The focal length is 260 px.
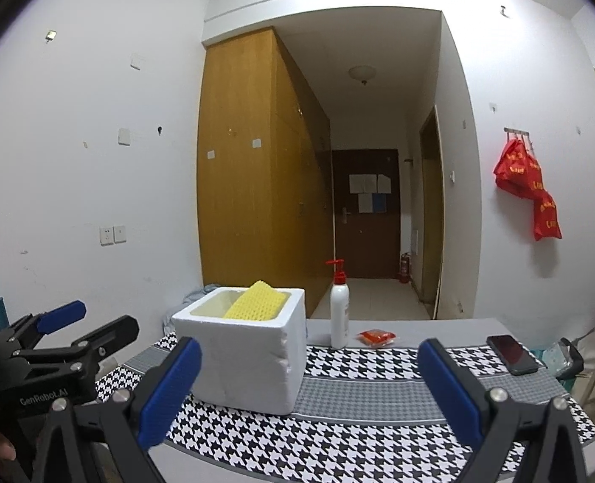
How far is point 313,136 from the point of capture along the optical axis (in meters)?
2.796

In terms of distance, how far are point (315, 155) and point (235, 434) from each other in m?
2.919

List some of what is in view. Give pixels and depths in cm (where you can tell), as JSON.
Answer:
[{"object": "small red packet", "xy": [375, 336], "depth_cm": 54.8}, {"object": "foam box", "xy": [244, 358], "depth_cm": 33.2}, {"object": "yellow net", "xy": [256, 306]}, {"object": "black phone", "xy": [513, 353], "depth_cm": 37.3}]

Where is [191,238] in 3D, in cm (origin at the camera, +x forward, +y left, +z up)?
(173.8, 75.2, 3.4)

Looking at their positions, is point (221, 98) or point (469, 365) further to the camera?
point (221, 98)

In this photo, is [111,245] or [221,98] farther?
[221,98]

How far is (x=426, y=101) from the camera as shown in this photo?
2.143 metres

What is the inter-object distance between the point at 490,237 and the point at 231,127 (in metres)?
1.792

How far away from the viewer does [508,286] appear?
115.9 cm

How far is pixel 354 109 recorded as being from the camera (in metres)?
3.414

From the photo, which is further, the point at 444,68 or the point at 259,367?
the point at 444,68

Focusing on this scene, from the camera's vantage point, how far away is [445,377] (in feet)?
0.244

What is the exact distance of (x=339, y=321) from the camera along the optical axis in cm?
53.6

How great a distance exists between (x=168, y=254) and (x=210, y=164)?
27.33 inches

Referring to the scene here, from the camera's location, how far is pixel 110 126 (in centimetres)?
100.5

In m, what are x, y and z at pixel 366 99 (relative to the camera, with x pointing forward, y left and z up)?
(3.001, -0.877, 1.914)

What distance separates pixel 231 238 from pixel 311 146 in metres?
1.515

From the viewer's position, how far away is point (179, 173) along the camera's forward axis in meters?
1.593
